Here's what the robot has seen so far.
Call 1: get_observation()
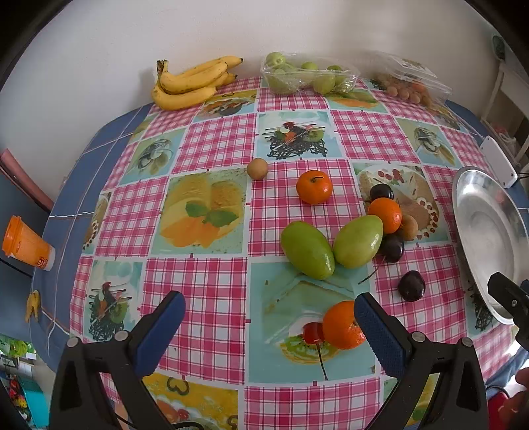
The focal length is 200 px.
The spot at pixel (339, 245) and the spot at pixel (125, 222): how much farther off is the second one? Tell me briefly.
Just about 0.077 m.
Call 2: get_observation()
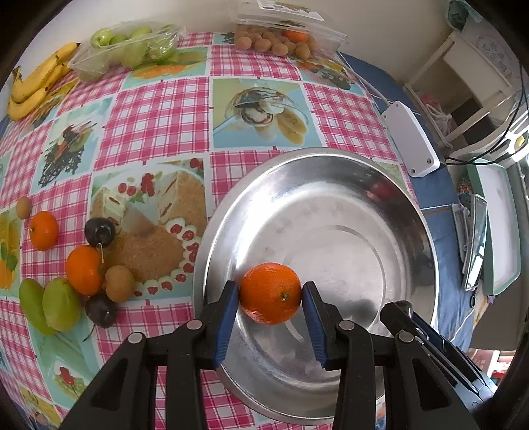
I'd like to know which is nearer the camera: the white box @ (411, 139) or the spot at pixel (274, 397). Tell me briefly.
The spot at pixel (274, 397) is in front.
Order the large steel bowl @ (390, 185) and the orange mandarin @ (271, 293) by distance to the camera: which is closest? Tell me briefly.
The orange mandarin sits closer.
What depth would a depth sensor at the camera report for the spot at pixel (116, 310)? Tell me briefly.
The depth is 0.121 m.
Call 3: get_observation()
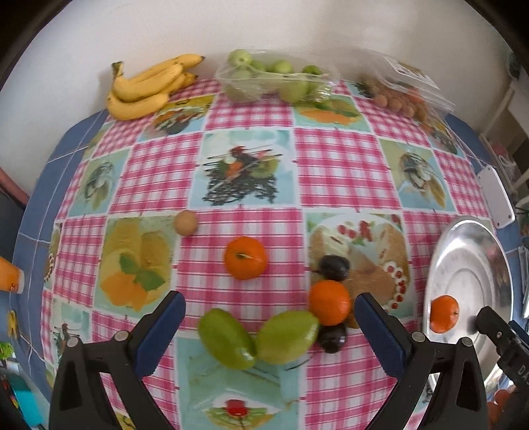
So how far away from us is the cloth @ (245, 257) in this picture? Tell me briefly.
Around 0.161 m.
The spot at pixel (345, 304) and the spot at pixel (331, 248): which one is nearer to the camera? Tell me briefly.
The spot at pixel (345, 304), it seems.
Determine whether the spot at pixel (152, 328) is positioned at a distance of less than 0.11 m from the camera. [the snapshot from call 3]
yes
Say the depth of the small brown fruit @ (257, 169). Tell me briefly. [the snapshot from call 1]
It's roughly 0.225 m from the lens.
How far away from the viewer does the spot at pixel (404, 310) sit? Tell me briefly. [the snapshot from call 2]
About 0.137 m.
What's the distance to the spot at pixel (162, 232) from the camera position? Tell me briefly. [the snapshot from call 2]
I'd estimate 0.146 m.
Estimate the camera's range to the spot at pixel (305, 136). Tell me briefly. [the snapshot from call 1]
Approximately 0.269 m.
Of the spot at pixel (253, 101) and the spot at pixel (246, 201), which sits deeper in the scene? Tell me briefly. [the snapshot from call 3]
The spot at pixel (253, 101), it's more distant.
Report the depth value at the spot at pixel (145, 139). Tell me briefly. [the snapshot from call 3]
Estimated at 0.259 m.
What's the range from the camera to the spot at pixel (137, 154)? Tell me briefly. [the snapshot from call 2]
About 0.153 m from the camera.
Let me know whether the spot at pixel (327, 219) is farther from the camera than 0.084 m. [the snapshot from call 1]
yes
